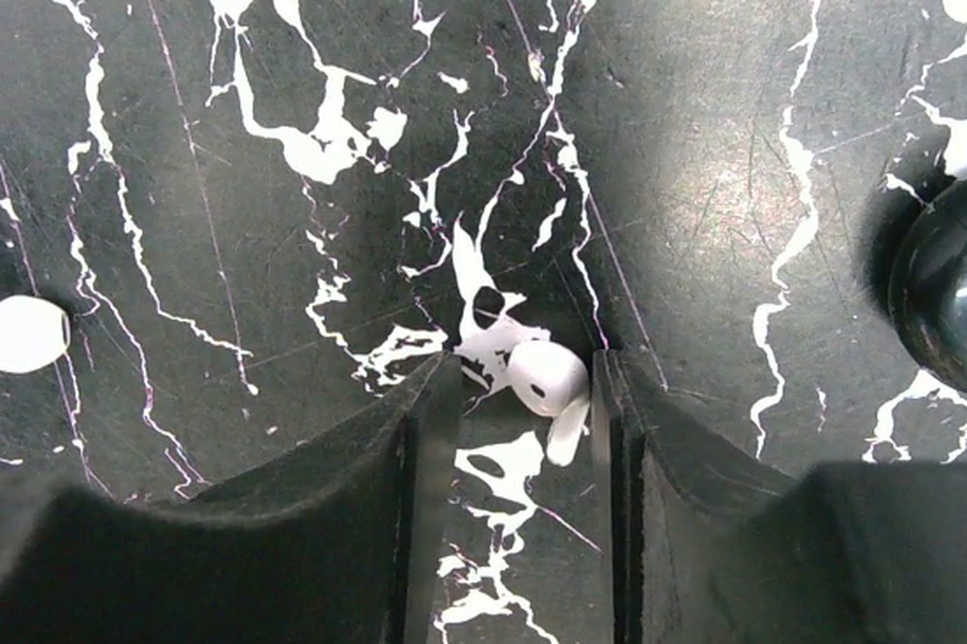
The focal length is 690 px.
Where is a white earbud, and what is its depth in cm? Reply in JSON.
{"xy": [32, 323], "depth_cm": 14.1}
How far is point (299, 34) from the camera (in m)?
0.122
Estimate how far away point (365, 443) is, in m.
0.090
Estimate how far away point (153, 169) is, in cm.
13.3
